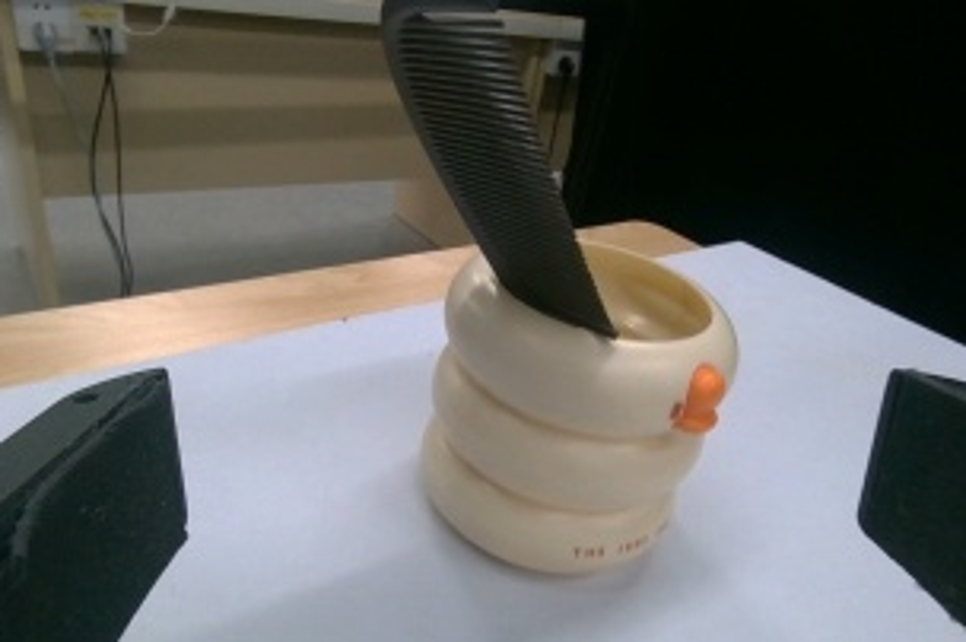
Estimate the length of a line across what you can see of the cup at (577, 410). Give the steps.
Physical size ≈ 12.6 cm
Edges: (552, 569), (605, 246)
Size in pixels = √((605 - 552)² + (569 - 246)²) = 327 px
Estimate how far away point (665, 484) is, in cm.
24.1
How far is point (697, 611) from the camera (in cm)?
25.6
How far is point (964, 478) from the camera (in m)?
0.079
